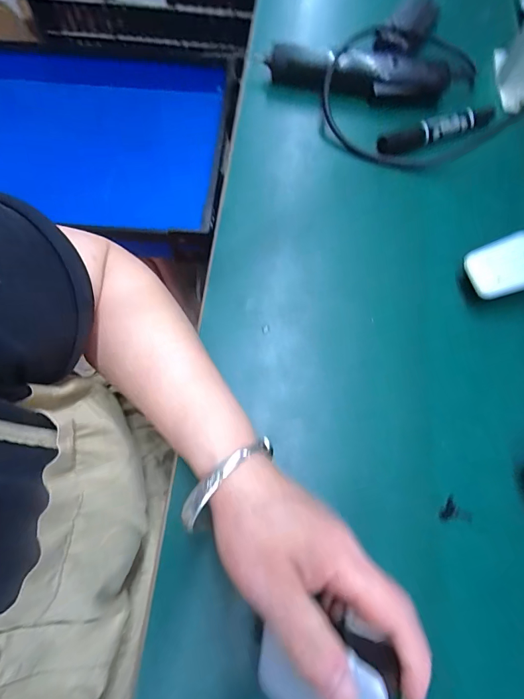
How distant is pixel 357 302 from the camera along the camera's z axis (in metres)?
0.356

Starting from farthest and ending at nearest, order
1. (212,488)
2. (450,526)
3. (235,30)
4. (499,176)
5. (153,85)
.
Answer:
(153,85), (235,30), (499,176), (450,526), (212,488)

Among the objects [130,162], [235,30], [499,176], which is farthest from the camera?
[130,162]

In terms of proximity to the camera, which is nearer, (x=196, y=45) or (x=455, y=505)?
(x=455, y=505)

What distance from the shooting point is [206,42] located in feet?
2.454

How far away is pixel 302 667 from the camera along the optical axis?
0.162 metres

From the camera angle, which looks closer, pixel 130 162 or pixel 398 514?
pixel 398 514

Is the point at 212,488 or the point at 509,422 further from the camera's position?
the point at 509,422

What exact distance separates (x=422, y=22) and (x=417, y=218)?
0.881 ft

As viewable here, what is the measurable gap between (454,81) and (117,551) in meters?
0.544

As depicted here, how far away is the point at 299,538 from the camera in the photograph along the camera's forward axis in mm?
180

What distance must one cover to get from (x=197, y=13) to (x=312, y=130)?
0.507 metres

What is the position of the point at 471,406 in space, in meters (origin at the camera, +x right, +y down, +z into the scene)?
(0.177, 0.048, 0.318)

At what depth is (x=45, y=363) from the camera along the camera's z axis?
20.2 centimetres

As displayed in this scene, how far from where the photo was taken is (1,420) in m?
0.171

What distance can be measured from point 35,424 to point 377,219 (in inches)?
14.04

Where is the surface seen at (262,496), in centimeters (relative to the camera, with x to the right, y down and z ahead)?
(0.0, 7.5, 19.1)

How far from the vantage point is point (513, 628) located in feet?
0.849

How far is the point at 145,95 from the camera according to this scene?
828 mm

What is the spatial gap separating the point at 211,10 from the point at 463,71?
1.727ft

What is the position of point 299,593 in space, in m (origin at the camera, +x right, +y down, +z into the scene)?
(0.017, 0.111, 0.172)

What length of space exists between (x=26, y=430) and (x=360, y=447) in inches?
9.13

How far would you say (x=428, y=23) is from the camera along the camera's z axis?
455mm
